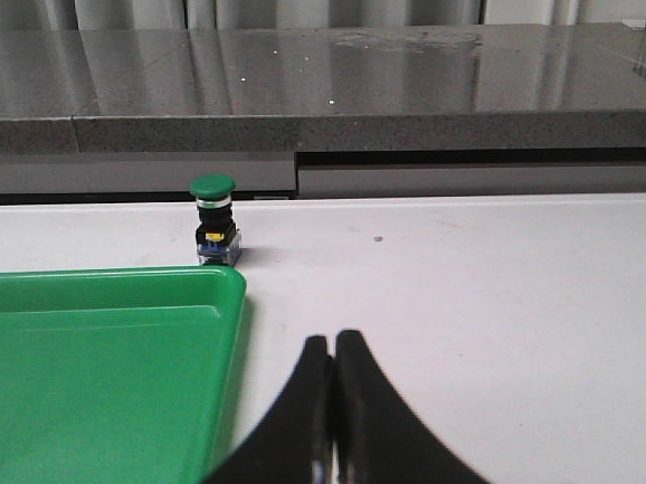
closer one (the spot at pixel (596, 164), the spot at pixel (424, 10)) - The spot at pixel (596, 164).
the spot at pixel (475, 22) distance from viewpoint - 1.114m.
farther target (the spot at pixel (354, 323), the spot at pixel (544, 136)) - The spot at pixel (544, 136).
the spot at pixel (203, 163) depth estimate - 0.595m.
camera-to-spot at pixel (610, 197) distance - 0.599m.
